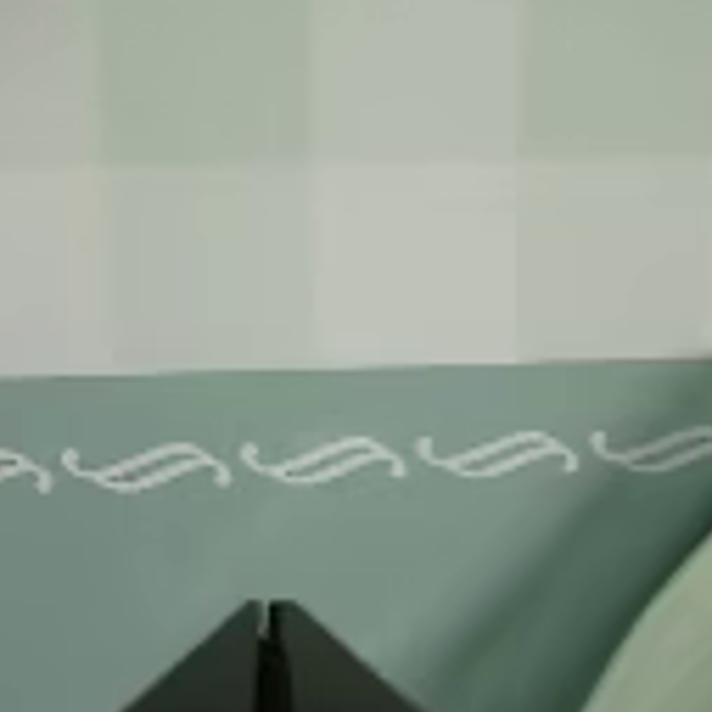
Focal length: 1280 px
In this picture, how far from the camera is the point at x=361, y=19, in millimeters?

253mm

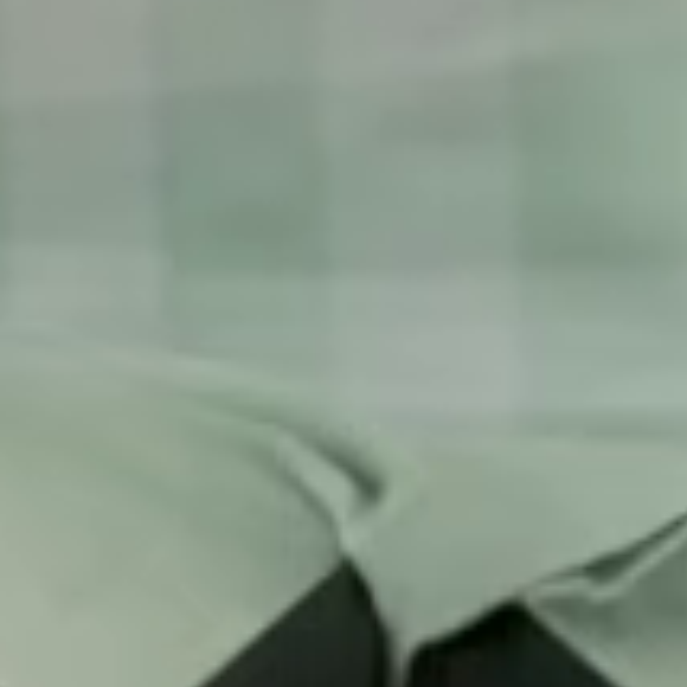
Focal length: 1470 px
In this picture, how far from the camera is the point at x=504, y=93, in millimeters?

273mm

